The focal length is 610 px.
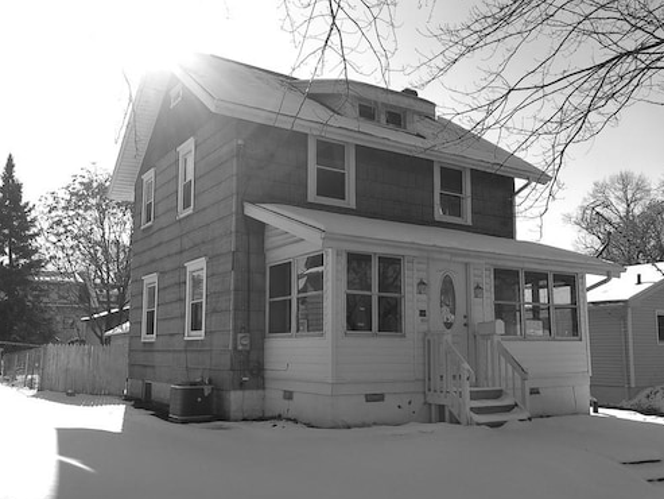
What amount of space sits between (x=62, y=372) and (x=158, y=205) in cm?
762

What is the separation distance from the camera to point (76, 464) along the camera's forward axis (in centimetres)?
605

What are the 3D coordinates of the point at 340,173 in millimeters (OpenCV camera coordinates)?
(173, -1587, 12775)

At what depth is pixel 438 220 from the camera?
1373 centimetres

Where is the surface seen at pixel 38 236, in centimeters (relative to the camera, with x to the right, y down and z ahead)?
(-1775, -76, 3747)

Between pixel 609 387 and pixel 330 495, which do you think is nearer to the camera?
pixel 330 495

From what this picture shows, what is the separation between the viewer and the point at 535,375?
1191cm

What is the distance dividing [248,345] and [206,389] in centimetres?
109

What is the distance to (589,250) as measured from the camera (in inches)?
1717

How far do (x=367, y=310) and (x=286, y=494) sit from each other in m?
4.76

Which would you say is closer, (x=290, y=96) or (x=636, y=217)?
(x=290, y=96)

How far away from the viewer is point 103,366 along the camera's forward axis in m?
18.1

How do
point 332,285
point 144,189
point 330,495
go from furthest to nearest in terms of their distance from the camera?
point 144,189
point 332,285
point 330,495

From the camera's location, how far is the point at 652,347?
19036 mm

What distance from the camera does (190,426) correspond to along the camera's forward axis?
10005 millimetres

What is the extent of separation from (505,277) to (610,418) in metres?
3.32

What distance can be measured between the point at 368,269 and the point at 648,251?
119 feet

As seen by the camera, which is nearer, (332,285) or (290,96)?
(332,285)

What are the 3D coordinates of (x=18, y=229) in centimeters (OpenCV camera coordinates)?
(-1976, -122, 3908)

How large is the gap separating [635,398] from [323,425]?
12.6 m

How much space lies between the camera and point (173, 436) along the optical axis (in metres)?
8.46

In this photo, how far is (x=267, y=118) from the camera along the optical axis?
37.4 feet

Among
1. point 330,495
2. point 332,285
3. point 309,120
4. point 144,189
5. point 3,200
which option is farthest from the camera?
point 3,200
